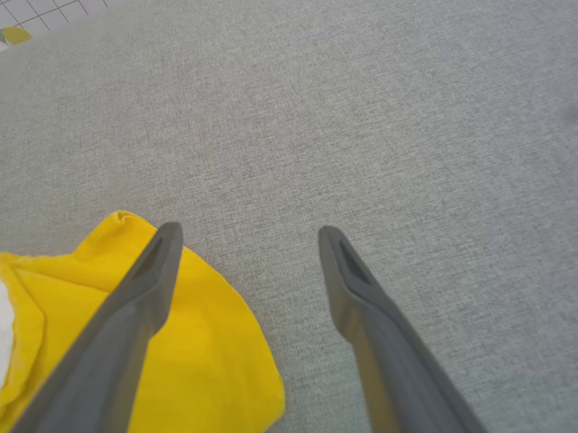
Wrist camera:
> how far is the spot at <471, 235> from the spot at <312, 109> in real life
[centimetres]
approximately 9.8 cm
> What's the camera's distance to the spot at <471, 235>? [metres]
approximately 0.158 m
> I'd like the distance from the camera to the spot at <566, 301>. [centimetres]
approximately 14.7 cm
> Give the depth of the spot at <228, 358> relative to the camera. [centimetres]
approximately 13.7 cm
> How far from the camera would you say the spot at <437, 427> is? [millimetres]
approximately 59 mm
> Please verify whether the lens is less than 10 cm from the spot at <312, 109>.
no
